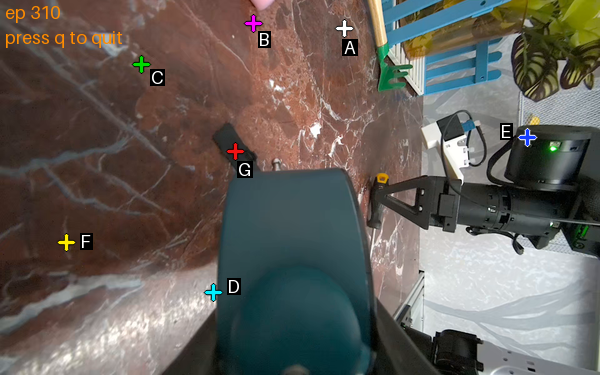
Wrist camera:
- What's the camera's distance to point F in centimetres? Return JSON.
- {"estimate_cm": 9.5}
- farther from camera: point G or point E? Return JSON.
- {"estimate": "point E"}
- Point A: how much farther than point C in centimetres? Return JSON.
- {"estimate_cm": 16.2}
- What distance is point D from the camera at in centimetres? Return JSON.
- {"estimate_cm": 14.9}
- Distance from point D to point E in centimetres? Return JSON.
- {"estimate_cm": 34.8}
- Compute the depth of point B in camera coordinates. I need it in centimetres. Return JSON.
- {"estimate_cm": 16.8}
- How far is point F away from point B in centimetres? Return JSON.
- {"estimate_cm": 17.7}
